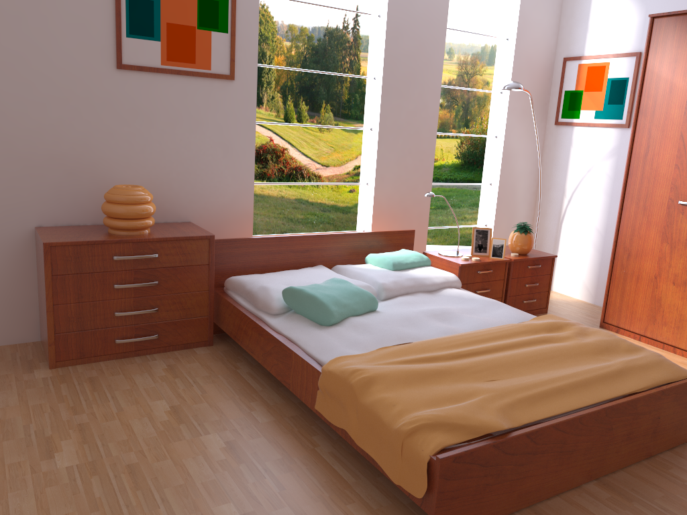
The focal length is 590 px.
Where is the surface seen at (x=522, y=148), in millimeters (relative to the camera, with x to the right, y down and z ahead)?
(1439, -874, 4771)

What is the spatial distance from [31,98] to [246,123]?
1.13 meters

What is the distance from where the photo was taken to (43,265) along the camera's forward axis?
2774 mm

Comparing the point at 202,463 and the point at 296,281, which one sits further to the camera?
the point at 296,281

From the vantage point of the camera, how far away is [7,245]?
3.00 metres

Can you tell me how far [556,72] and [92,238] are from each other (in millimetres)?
3724

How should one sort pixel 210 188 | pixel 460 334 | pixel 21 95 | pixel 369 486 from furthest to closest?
pixel 210 188, pixel 21 95, pixel 460 334, pixel 369 486

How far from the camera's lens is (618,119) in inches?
169

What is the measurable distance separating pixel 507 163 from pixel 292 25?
8.26 ft

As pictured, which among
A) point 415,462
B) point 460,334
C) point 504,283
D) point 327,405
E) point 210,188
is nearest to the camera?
point 415,462

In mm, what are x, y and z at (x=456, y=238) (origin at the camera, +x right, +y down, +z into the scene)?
(1281, -217, 6743)

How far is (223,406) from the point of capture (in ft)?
8.52

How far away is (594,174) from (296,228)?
2.94 meters

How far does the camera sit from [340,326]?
8.99 ft

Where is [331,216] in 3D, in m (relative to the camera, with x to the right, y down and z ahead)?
(-0.12, -0.43, 6.31)

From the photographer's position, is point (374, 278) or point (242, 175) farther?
point (242, 175)

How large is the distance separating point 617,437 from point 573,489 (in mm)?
270

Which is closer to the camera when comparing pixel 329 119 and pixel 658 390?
pixel 658 390

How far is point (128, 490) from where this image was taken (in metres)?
1.98

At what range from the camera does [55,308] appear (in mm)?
2808

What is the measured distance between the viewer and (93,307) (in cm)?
290

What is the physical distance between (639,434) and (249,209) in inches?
94.4

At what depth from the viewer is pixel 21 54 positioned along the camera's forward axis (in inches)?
113
